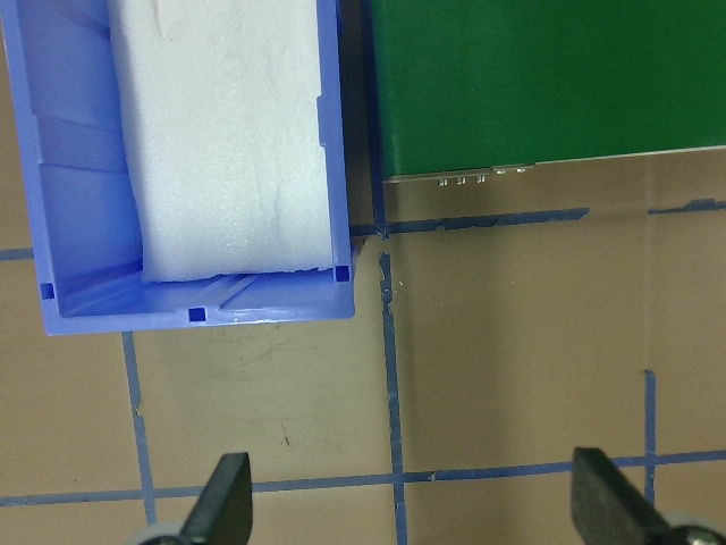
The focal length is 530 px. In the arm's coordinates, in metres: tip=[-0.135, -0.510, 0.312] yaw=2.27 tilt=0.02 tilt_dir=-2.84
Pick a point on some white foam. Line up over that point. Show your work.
White foam: at (220, 74)
Where the gripper would land: (380, 303)
Gap right in the image ~ -0.119 m
Gap up in the image ~ 0.189 m
Image right, in the arm's axes = (cos(yaw), sin(yaw)) = (cos(2.27), sin(2.27)) = (-0.644, 0.765)
Image up, in the arm's axes = (-sin(yaw), cos(yaw)) = (-0.765, -0.644)
Move = gap right * image right + gap up * image up = -0.119 * (-0.644, 0.765) + 0.189 * (-0.765, -0.644) = (-0.068, -0.213) m
Target = tip + move = (-0.135, -0.510) + (-0.068, -0.213) = (-0.203, -0.723) m
Distance to move = sqrt((-0.068)**2 + (-0.213)**2) = 0.224 m
Lined up before the move (within 0.02 m)? 0.224 >= 0.02, so no
